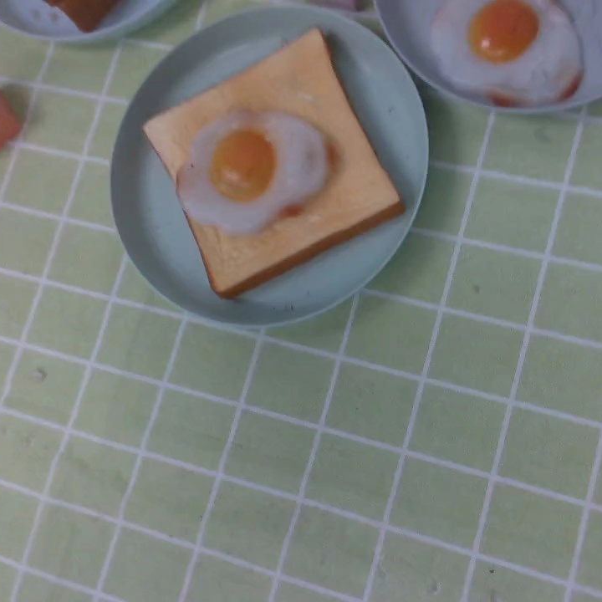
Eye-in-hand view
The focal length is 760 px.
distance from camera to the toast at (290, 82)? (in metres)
0.429 metres
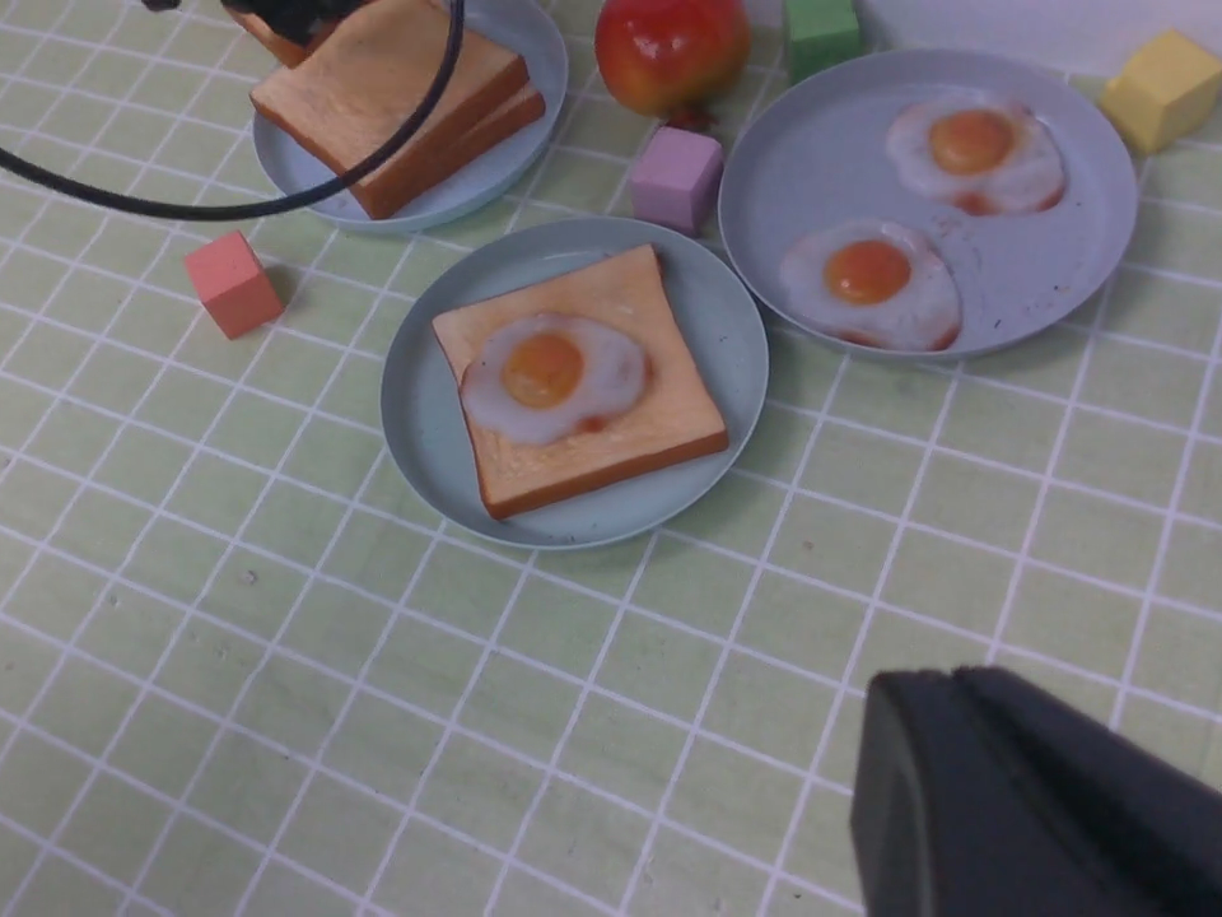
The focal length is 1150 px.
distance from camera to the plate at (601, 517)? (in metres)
0.532 metres
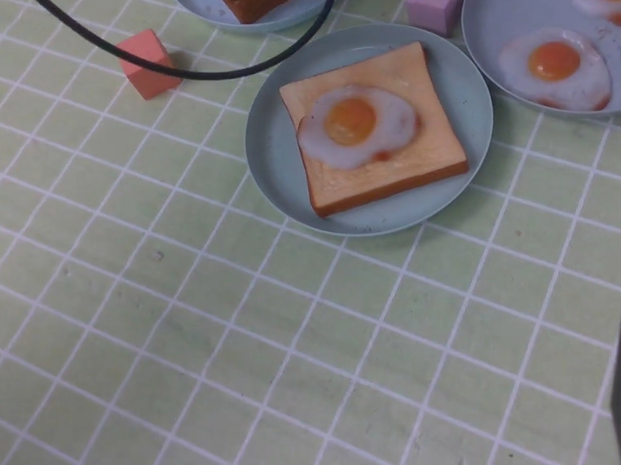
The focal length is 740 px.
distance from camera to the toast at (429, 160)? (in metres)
0.524 metres
